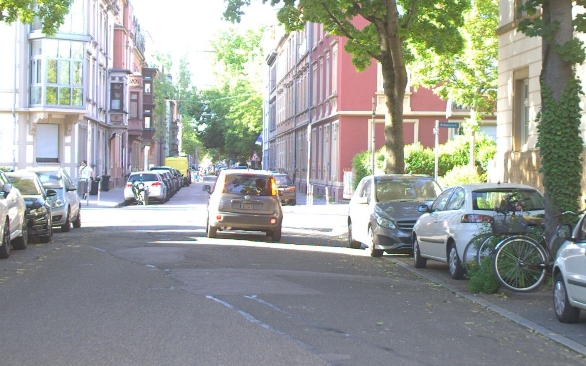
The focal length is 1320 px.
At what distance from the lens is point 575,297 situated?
14.0 metres

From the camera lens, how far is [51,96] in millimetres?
60383

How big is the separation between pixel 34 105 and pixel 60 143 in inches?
90.8

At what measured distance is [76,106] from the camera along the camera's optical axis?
59.9 metres

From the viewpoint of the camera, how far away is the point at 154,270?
18.8 m

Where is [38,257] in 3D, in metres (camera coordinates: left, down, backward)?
(4.15, 1.21, -21.49)

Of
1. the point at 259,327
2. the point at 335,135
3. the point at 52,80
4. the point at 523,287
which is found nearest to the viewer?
the point at 259,327

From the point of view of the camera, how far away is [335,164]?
66.5 metres

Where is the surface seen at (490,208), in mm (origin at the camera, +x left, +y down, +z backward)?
(-2927, 371, -19604)

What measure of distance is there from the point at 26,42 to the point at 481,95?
71.9 feet

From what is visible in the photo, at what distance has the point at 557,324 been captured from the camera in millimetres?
14142

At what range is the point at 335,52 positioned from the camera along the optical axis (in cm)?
6774

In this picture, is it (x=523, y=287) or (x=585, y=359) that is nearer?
(x=585, y=359)

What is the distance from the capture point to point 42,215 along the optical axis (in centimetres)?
2531

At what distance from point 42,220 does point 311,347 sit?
1585 cm

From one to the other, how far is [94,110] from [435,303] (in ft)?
152

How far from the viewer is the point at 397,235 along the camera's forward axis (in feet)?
81.9

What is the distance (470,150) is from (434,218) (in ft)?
107

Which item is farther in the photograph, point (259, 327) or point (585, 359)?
point (259, 327)

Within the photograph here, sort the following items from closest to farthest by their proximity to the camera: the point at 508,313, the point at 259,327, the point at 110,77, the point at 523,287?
the point at 259,327 < the point at 508,313 < the point at 523,287 < the point at 110,77

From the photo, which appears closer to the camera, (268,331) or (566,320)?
(268,331)

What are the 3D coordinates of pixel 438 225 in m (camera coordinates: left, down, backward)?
(-2.35, 0.68, -21.28)

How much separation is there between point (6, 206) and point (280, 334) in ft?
34.2
